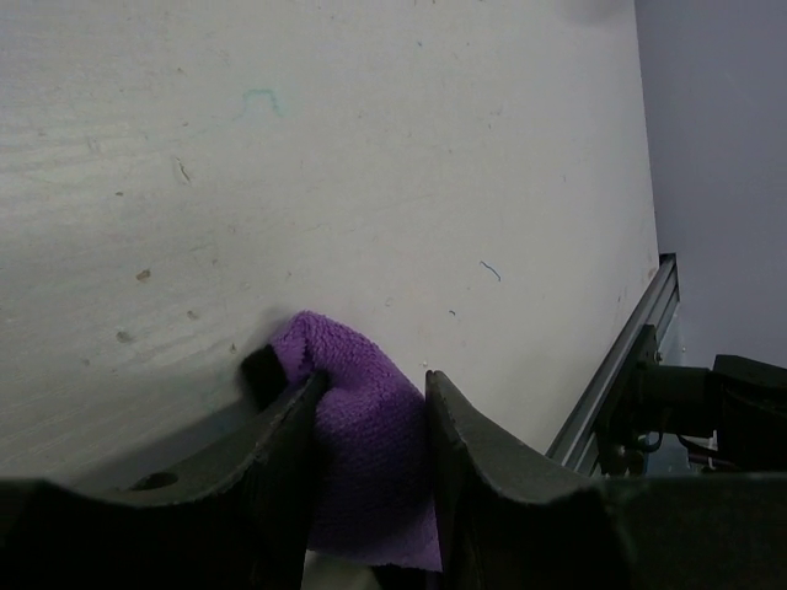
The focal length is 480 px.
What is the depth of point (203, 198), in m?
0.129
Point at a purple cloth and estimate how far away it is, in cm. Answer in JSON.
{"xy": [375, 507], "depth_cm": 12.5}
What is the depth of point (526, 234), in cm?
29.2
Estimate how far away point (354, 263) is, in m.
0.175
